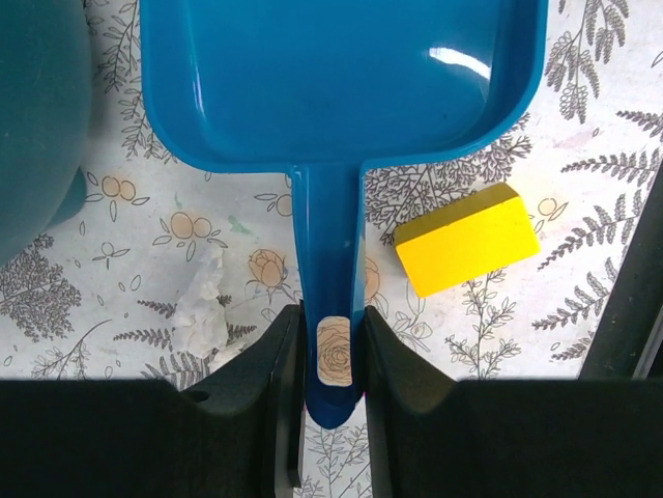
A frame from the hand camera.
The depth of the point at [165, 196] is 20.5 centimeters.
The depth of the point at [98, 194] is 20.9 centimeters.
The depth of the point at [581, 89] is 16.9 centimeters.
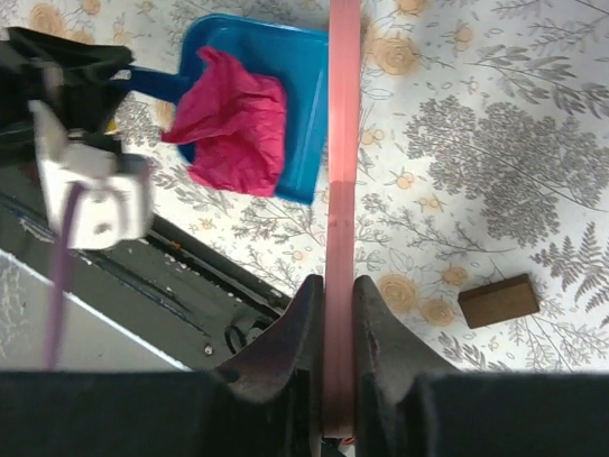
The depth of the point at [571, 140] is 34.0 centimeters.
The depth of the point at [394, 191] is 40.2 centimeters.
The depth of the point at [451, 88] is 35.7 centimeters.
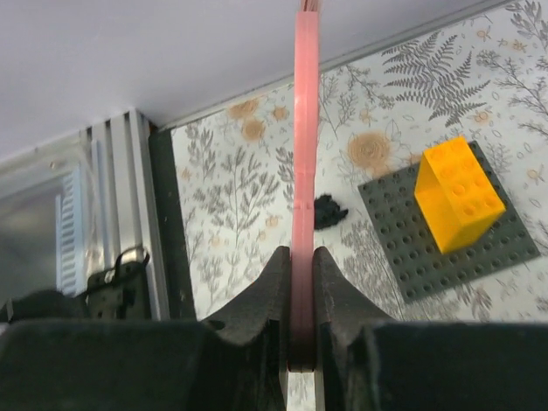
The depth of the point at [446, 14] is 44.7 centimeters.
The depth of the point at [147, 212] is 47.0 centimeters.
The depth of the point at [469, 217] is 25.2 centimeters.
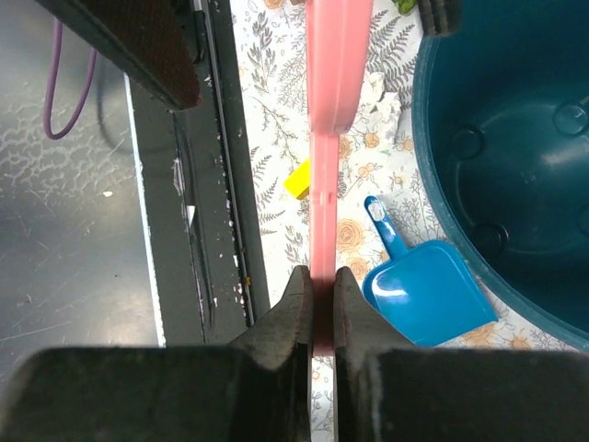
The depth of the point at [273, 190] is 50.5 centimeters.
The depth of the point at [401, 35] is 46.5 centimeters.
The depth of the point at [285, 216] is 49.8 centimeters.
